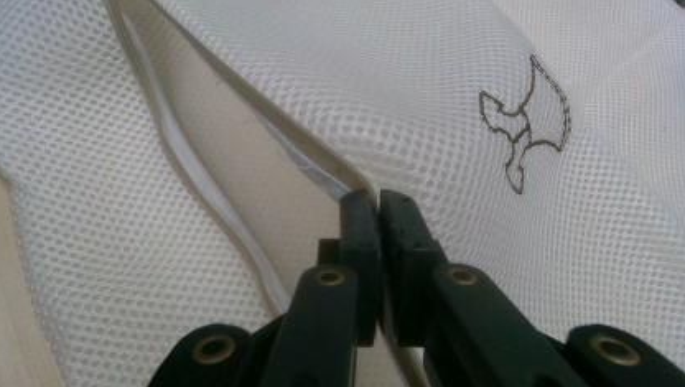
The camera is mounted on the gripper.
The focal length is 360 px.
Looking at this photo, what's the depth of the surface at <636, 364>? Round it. 5 centimetres
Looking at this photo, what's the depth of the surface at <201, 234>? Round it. 17 centimetres
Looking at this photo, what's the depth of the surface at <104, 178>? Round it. 17 centimetres
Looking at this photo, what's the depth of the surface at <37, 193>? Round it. 16 centimetres
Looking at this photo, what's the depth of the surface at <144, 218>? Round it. 16 centimetres
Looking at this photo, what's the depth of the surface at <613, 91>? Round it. 25 centimetres
